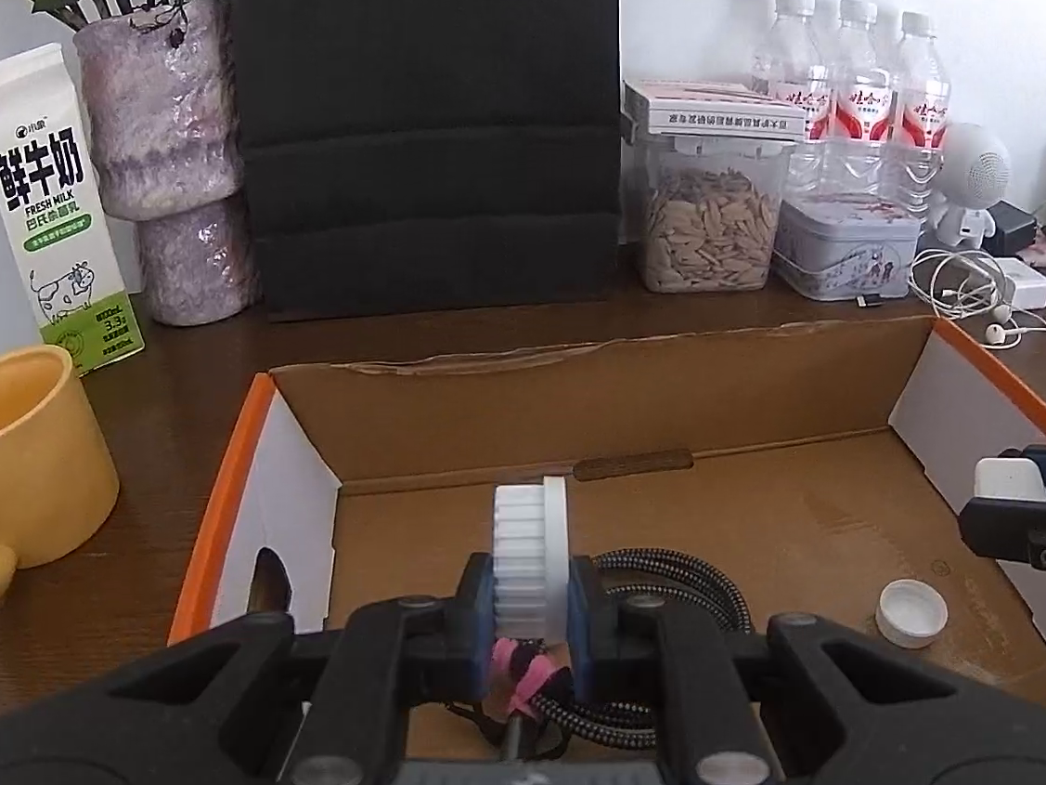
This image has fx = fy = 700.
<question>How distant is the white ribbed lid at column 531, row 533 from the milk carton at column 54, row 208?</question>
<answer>~16.3 in</answer>
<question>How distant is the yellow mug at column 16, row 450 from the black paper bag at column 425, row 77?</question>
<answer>~12.7 in</answer>
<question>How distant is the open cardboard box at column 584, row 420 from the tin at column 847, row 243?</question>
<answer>~11.1 in</answer>
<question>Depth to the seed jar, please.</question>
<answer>~18.3 in</answer>
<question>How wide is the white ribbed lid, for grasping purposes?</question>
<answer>~0.6 in</answer>
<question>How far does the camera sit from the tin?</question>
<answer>~18.2 in</answer>
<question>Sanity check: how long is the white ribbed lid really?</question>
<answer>~1.3 in</answer>
